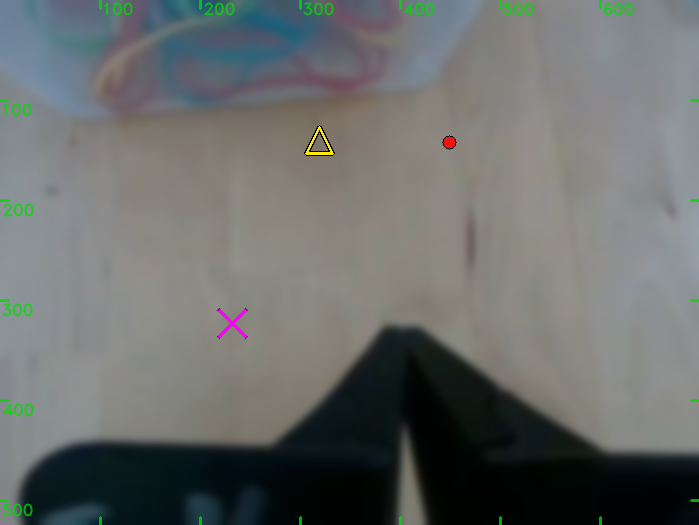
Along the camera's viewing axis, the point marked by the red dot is 20.1cm out.
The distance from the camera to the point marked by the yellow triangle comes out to 19.9cm.
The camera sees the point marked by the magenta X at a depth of 17.8cm.
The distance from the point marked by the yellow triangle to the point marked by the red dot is 5.5cm.
